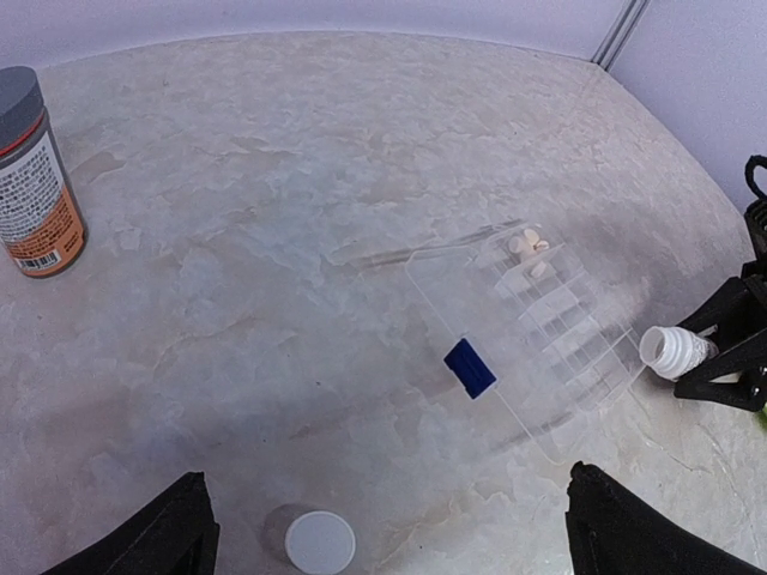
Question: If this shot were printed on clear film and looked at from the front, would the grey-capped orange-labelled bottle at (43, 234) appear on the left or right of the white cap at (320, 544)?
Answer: left

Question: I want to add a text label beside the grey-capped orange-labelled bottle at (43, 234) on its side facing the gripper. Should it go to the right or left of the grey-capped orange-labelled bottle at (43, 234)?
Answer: right

